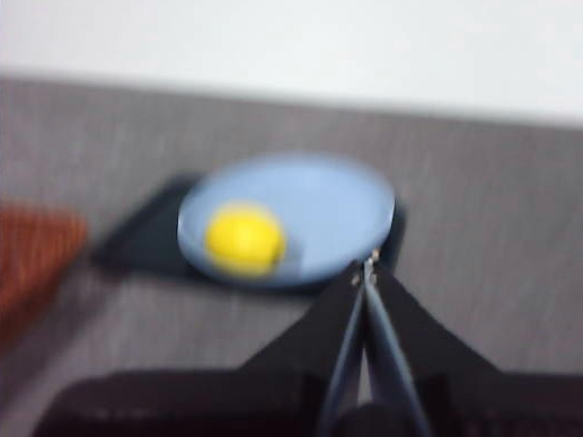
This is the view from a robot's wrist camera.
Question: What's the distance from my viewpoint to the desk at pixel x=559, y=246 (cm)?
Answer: 48.9 centimeters

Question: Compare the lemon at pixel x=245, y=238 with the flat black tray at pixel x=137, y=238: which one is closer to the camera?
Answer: the lemon

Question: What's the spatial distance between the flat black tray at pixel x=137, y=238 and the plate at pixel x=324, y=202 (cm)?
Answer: 18.0 centimeters

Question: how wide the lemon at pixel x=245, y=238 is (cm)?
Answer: 6.5 centimeters

